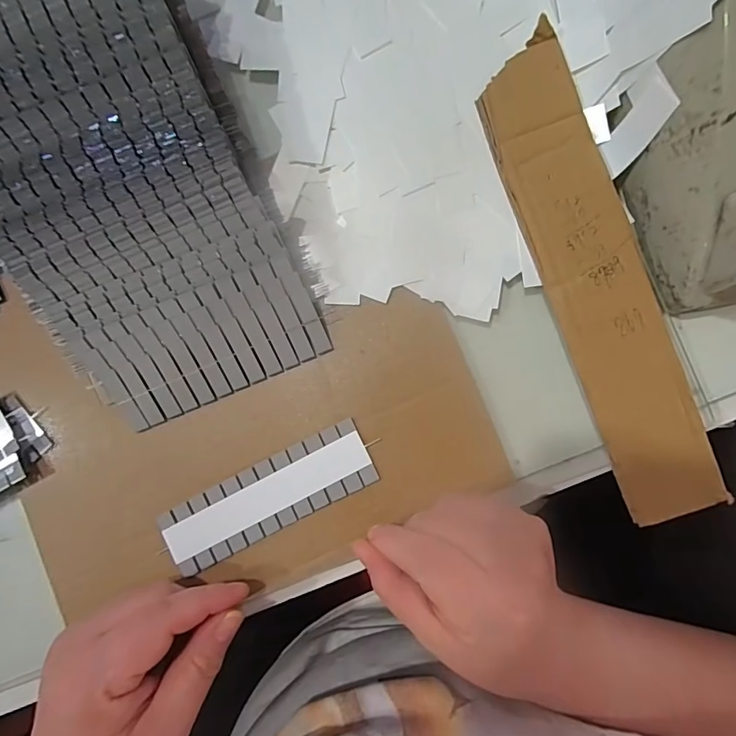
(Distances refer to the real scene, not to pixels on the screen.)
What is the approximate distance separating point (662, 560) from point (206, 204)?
343 mm

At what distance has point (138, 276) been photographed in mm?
236

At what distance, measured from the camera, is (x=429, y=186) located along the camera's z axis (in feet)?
0.865

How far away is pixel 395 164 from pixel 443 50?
75 mm

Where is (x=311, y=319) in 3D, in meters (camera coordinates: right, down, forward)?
(-0.032, -0.028, 0.257)

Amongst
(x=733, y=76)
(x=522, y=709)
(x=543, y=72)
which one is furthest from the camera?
(x=543, y=72)

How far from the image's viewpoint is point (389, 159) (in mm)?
262

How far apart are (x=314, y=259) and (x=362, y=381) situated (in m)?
0.078

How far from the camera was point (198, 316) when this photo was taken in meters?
0.246

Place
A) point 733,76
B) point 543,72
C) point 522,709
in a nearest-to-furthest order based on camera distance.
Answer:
point 733,76 < point 522,709 < point 543,72

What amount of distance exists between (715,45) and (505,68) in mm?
99

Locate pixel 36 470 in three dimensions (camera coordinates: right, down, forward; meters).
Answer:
(-0.194, 0.060, 0.263)

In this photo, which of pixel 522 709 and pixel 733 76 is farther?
pixel 522 709

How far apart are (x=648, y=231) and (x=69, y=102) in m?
0.311

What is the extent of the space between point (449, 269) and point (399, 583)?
0.174 meters

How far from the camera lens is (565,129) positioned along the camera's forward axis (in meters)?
0.256

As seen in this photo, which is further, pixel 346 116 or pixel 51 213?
pixel 346 116

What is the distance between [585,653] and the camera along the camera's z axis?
0.742 ft

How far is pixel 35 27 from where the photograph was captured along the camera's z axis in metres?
0.217

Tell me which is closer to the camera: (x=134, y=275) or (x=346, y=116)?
(x=134, y=275)

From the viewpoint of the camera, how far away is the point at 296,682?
0.348 m

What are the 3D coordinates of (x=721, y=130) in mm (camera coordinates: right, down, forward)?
(163, -110, 207)

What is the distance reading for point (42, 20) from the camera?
0.218m
